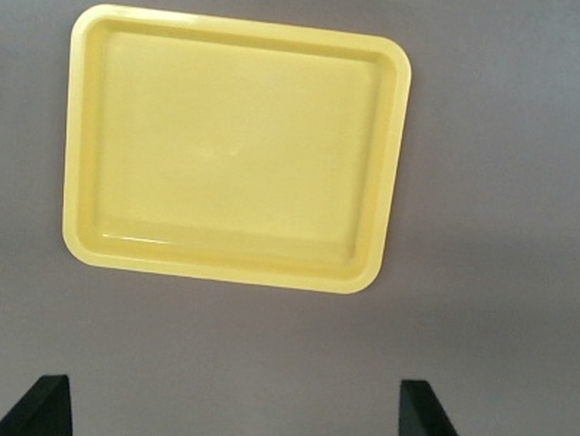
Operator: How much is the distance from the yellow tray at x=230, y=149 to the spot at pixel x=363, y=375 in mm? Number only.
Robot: 301
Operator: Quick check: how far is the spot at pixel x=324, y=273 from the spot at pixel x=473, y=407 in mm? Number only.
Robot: 249
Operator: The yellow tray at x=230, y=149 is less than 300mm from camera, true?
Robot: Nope.
